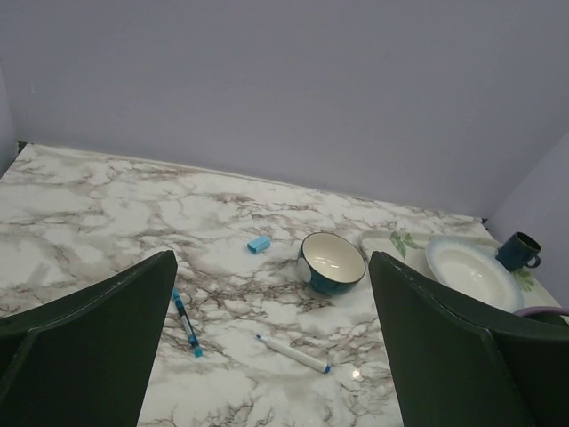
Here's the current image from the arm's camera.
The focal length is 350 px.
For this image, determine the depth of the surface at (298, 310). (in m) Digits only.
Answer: 0.553
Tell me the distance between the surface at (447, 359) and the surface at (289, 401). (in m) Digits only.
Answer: 0.414
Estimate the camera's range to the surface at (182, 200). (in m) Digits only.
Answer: 0.664
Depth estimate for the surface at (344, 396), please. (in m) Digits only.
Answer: 0.468
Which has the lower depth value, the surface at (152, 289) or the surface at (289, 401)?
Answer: surface at (152, 289)
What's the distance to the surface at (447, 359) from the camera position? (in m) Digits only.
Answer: 0.080
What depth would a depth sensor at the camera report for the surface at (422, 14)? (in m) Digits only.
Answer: 0.622
